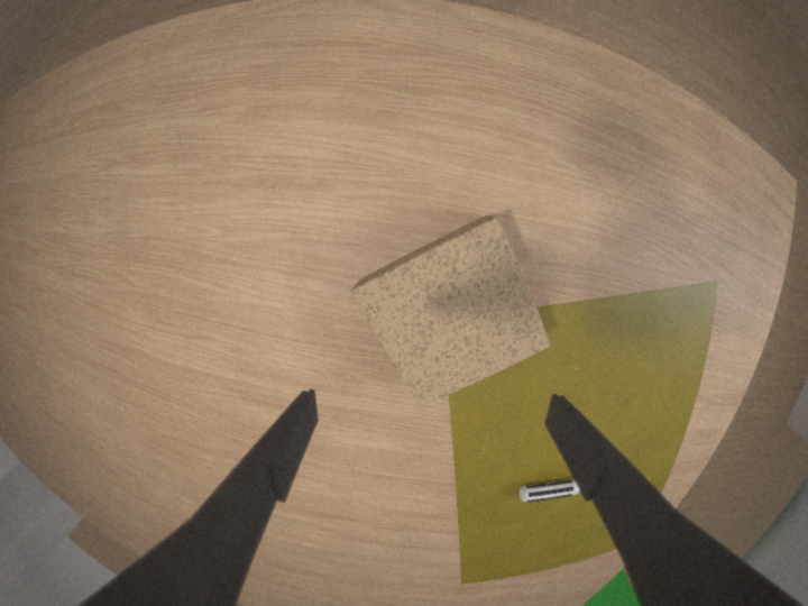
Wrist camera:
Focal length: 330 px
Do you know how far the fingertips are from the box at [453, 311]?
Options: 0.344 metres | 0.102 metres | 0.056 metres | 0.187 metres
0.102 metres
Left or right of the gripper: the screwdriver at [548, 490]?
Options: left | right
right
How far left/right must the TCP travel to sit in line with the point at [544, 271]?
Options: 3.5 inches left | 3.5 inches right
3.5 inches right
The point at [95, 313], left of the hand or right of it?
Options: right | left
left
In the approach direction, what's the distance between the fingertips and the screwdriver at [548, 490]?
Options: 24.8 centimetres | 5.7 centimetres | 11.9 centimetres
11.9 centimetres
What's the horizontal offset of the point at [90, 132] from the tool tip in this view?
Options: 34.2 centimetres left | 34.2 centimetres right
34.2 centimetres left
